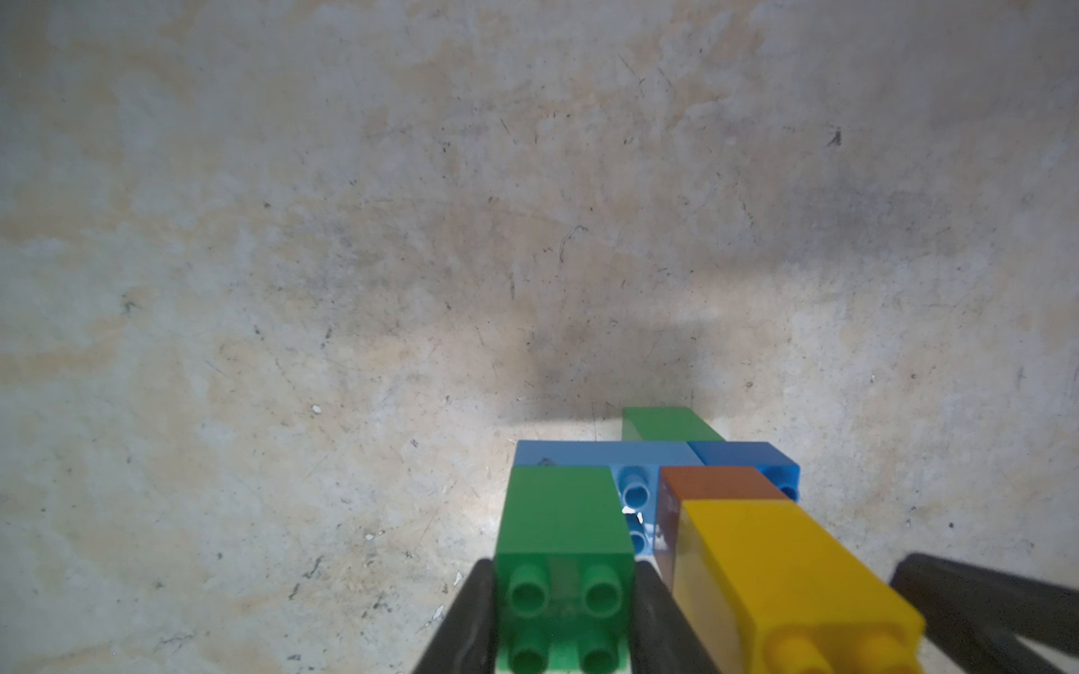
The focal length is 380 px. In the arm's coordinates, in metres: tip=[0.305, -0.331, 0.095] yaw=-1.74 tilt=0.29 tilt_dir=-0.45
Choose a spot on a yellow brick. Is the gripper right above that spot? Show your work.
Yellow brick: at (784, 607)
Where the gripper would land: (553, 570)
Offset right in the picture ≈ 0.038 m
Offset up in the picture ≈ 0.014 m, after correcting for the viewing angle (in raw pixels, the point is below the landing spot)
Picture right, in the arm's axes = (cos(yaw), sin(yaw)) = (cos(-1.74), sin(-1.74)) = (-0.168, -0.986)
Picture up, in the arm's axes = (-sin(yaw), cos(yaw)) = (0.986, -0.168)
Move = offset right × picture right + offset up × picture up = 0.038 × (-0.168, -0.986) + 0.014 × (0.986, -0.168) = (0.007, -0.040) m
Target = tip + move = (0.305, -0.331) + (0.007, -0.040) = (0.312, -0.371) m
Distance to move = √(0.007² + (-0.040)²) = 0.041 m
Lined up (within 0.02 m)? 0.041 ≥ 0.02, so no
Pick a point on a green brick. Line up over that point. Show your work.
Green brick: at (563, 551)
Where the gripper would land: (553, 570)
Offset right in the picture ≈ 0.000 m
Offset up in the picture ≈ 0.017 m
Picture right, in the arm's axes = (cos(yaw), sin(yaw)) = (cos(-1.74), sin(-1.74)) = (-0.168, -0.986)
Picture up, in the arm's axes = (-sin(yaw), cos(yaw)) = (0.986, -0.168)
Move = offset right × picture right + offset up × picture up = 0.000 × (-0.168, -0.986) + 0.017 × (0.986, -0.168) = (0.017, -0.003) m
Target = tip + move = (0.305, -0.331) + (0.017, -0.003) = (0.322, -0.334) m
Distance to move = √(0.017² + (-0.003)²) = 0.017 m
Lined up already (within 0.02 m)? 0.017 < 0.02, so yes
